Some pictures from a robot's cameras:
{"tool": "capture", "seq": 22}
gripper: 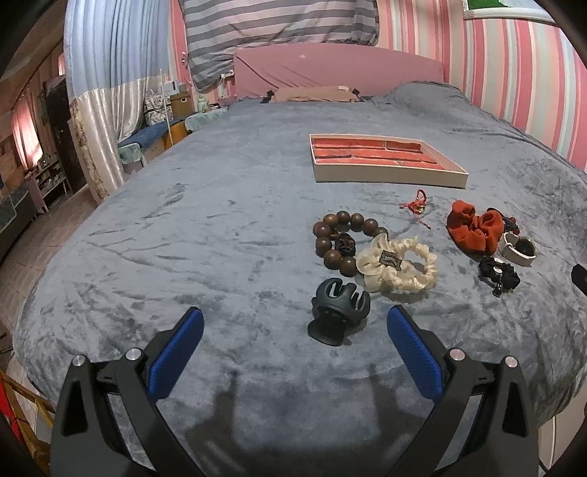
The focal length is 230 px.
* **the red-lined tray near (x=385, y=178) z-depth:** 0.377 metres.
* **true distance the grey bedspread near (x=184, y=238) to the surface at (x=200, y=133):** 0.753 metres.
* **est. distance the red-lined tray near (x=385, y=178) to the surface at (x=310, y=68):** 1.808 metres.
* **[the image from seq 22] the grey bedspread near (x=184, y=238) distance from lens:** 0.289 metres.
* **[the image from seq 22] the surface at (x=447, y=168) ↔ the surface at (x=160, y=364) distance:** 0.591 metres.
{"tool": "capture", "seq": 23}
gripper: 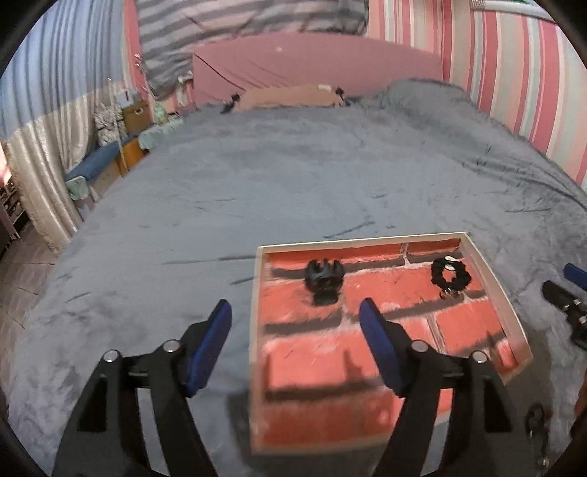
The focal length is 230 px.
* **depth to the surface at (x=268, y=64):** 1.233 metres.
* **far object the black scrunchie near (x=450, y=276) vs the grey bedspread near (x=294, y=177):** The grey bedspread.
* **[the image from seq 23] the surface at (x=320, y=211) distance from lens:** 0.399 metres.
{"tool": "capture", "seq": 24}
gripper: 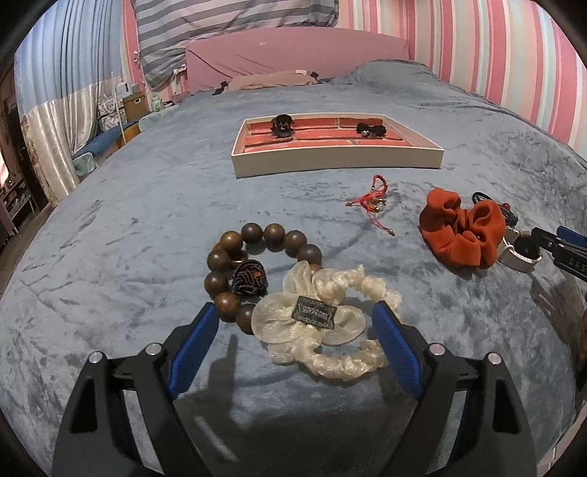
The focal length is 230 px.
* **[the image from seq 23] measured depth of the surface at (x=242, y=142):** 0.684 metres.
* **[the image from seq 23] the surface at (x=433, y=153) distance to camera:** 0.628 metres.
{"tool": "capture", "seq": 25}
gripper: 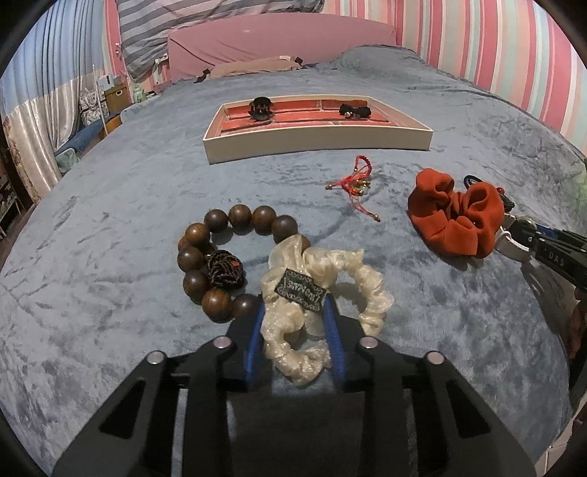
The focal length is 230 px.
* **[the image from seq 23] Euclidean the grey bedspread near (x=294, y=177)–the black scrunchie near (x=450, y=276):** 0.377 metres.
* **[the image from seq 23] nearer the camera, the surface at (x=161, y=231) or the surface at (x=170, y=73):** The surface at (x=161, y=231).
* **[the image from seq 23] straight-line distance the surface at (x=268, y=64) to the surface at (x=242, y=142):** 1.073 metres.
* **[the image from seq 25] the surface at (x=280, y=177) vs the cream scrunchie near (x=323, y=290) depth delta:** 0.115 metres.
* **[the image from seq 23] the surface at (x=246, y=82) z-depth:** 1.303 metres.
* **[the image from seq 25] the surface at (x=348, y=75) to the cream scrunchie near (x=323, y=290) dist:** 1.342 metres.
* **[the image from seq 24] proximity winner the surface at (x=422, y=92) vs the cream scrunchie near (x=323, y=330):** The cream scrunchie near (x=323, y=330).
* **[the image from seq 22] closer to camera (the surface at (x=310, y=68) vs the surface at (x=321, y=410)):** The surface at (x=321, y=410).
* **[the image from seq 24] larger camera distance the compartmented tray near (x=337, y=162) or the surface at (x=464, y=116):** The surface at (x=464, y=116).
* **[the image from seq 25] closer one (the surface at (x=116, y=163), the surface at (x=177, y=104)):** The surface at (x=116, y=163).
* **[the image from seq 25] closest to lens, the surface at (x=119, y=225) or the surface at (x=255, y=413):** The surface at (x=255, y=413).
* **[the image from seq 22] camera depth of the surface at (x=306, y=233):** 0.286 metres.
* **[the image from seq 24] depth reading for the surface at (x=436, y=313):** 0.137 metres.
